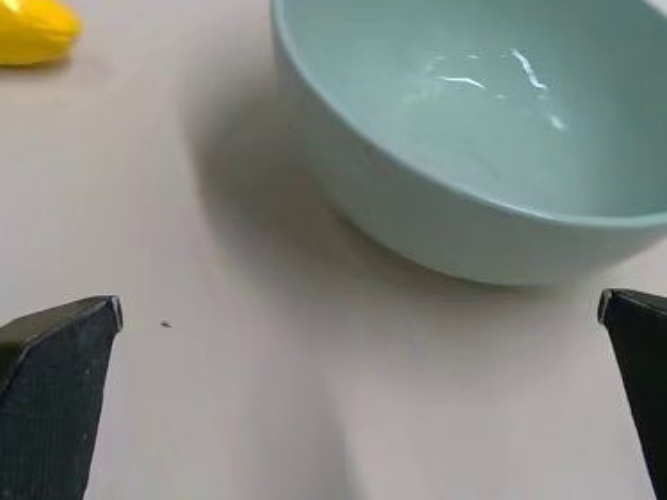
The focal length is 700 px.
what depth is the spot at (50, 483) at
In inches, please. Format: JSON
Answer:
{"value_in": 2.9}
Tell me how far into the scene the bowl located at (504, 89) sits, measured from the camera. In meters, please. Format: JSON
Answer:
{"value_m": 0.248}
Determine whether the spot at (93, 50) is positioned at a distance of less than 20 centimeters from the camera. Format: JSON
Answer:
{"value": false}
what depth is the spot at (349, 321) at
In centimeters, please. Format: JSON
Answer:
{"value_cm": 19.6}
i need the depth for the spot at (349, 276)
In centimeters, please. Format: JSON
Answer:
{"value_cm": 20.5}
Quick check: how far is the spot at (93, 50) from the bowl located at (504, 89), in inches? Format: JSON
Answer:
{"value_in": 5.8}
